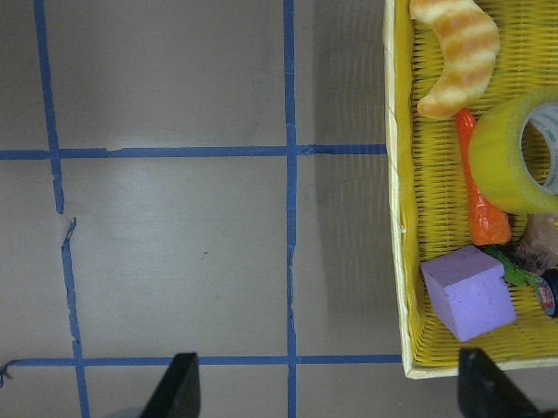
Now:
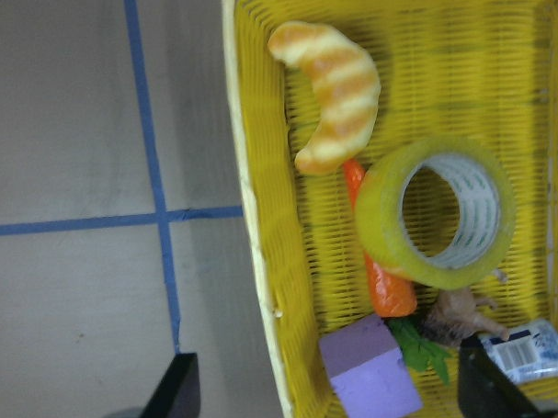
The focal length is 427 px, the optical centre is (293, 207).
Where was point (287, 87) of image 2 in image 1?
[415, 44]
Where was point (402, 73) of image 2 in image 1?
[512, 39]
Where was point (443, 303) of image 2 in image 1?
[531, 237]
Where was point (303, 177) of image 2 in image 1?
[420, 122]
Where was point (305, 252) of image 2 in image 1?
[414, 188]
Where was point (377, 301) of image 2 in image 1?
[477, 231]
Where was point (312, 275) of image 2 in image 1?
[418, 208]
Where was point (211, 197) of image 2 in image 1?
[337, 135]
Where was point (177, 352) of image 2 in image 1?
[290, 273]
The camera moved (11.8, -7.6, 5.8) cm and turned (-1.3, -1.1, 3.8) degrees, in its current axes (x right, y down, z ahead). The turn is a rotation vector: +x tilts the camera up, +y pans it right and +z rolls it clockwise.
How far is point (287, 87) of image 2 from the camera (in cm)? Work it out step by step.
Same point in image 1: (415, 44)
Lens distortion: small
Without the rotation = (415, 44) rotated by (1.3, 1.1, -3.8) degrees = (413, 24)
Disparity in x = 413 - 287 = 126 px
Pixels from centre = 413 - 293 = 120 px
Depth = (focal length * move right - pixels from centre * move ahead) / disparity = (427 * 11.8 - 120 * 5.8) / 126 = (5038.6 - 696) / 126 = 4342.6 / 126 = 34.5 cm
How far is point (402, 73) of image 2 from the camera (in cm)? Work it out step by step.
Same point in image 1: (512, 39)
Lens distortion: small
Without the rotation = (512, 39) rotated by (1.3, 1.1, -3.8) degrees = (512, 11)
Disparity in x = 512 - 402 = 110 px
Pixels from centre = 512 - 293 = 219 px
Depth = (focal length * move right - pixels from centre * move ahead) / disparity = (427 * 11.8 - 219 * 5.8) / 110 = (5038.6 - 1270.2) / 110 = 3768.4 / 110 = 34.3 cm
